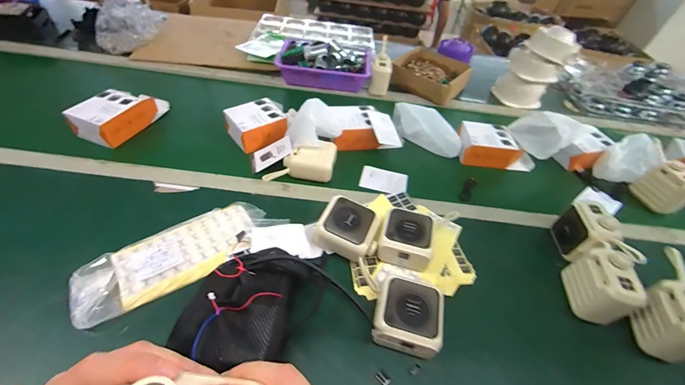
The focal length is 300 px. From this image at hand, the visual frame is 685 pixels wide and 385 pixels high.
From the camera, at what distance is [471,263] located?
537 mm

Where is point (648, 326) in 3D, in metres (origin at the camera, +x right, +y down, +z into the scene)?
(0.448, 0.196, 0.438)

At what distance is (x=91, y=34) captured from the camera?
101.0 cm

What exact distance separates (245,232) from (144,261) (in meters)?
0.154

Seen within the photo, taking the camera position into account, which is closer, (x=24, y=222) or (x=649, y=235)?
(x=24, y=222)

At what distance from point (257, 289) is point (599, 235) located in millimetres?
547

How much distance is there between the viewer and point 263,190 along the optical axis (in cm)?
59.6

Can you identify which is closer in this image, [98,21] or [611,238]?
[611,238]

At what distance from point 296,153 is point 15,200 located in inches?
20.03

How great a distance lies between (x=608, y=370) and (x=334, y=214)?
0.463m

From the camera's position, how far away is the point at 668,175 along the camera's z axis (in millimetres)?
638

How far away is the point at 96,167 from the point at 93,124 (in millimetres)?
95

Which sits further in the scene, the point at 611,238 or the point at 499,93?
the point at 499,93

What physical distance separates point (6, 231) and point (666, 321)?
1.022 metres

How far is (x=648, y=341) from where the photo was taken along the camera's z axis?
0.435 metres

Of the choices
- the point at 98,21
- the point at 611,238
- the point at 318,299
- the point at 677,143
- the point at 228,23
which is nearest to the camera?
the point at 318,299

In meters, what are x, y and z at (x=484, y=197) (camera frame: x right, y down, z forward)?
(0.327, 0.012, 0.687)

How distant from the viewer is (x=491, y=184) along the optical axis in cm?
70.6

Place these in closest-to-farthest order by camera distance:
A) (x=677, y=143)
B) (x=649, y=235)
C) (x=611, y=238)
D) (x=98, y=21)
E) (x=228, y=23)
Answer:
(x=611, y=238) → (x=649, y=235) → (x=677, y=143) → (x=98, y=21) → (x=228, y=23)

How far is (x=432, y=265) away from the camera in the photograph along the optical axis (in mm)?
514

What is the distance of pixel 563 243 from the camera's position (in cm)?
55.7

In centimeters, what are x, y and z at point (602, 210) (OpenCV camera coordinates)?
(45.4, 3.2, 52.3)

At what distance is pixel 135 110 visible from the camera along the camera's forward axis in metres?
0.669
